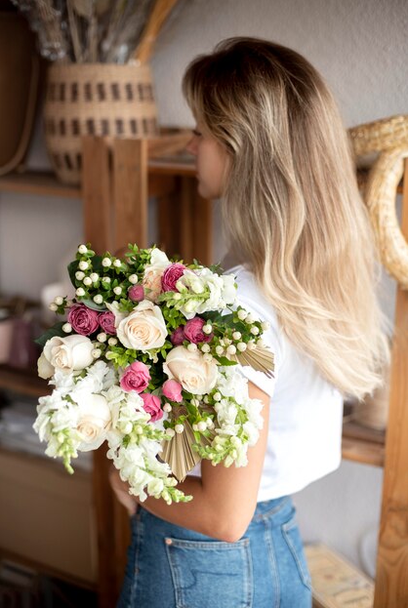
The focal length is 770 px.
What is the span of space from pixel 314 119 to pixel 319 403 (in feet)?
1.52

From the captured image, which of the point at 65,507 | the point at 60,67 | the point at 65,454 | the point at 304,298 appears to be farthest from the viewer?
the point at 65,507

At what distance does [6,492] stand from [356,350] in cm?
146

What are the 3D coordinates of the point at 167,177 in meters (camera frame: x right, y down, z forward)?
(-0.10, -0.34, 2.05)

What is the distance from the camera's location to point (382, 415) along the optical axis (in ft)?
5.51

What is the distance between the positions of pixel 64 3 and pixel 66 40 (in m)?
0.09

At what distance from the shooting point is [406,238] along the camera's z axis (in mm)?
1357

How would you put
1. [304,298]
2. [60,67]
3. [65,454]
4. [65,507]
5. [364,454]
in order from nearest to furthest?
[65,454], [304,298], [364,454], [60,67], [65,507]

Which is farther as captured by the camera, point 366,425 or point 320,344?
point 366,425

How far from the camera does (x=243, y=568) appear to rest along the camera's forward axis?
1.26 metres

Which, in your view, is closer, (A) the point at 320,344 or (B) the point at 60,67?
(A) the point at 320,344

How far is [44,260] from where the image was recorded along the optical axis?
99.6 inches

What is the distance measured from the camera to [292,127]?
1.20 metres

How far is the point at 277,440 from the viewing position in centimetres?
126

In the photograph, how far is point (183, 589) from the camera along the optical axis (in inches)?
49.6

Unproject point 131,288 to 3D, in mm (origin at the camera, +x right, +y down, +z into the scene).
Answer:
(-91, -20, 968)

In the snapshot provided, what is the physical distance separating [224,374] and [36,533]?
161 centimetres

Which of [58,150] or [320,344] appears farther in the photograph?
[58,150]

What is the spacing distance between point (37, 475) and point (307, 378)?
1.28 m

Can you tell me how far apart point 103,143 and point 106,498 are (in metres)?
0.91

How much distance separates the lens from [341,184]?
4.04 ft

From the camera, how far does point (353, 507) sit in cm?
205

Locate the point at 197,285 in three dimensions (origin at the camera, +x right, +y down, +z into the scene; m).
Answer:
(-0.01, -0.02, 0.92)
